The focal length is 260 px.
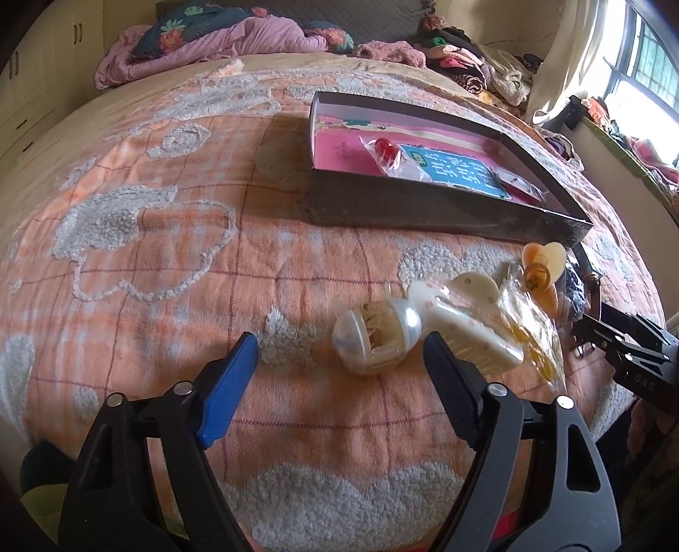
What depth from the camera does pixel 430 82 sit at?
0.800 meters

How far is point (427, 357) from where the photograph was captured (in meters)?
0.106

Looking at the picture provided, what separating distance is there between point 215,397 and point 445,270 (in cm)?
15.2

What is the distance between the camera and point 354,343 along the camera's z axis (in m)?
0.099

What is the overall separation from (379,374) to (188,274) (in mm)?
118

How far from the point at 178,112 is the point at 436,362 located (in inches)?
18.82

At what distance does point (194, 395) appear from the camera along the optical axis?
0.064 m

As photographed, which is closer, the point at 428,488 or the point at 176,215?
the point at 428,488

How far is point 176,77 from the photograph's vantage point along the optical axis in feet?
2.068

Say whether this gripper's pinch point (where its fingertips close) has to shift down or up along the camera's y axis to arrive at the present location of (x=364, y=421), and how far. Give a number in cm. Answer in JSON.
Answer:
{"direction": "down", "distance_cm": 3.5}

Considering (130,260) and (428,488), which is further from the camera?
(130,260)

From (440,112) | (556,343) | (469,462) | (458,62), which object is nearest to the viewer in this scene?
(469,462)

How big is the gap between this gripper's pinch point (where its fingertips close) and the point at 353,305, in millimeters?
21

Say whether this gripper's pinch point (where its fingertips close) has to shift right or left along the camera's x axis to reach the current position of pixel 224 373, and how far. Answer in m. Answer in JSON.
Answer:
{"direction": "left", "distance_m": 0.038}

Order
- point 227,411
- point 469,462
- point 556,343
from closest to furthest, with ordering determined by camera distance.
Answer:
point 227,411 → point 469,462 → point 556,343

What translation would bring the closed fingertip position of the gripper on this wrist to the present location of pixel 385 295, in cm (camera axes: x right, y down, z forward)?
(2.6, -2.1, 1.7)

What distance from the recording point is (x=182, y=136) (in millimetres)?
239

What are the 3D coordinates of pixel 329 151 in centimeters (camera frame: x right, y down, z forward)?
(-1.0, -11.6, 23.6)

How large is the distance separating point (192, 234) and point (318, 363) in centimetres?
11.2

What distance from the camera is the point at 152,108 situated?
1.109ft

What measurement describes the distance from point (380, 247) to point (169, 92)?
63.3 cm

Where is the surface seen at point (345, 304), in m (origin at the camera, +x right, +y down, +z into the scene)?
(0.003, 0.018, 0.140)

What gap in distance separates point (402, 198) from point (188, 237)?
138 millimetres

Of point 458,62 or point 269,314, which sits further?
point 458,62

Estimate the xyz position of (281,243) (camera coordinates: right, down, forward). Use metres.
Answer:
(-0.035, -0.017, 0.156)

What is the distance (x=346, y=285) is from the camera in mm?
147

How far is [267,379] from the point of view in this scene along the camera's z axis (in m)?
0.113
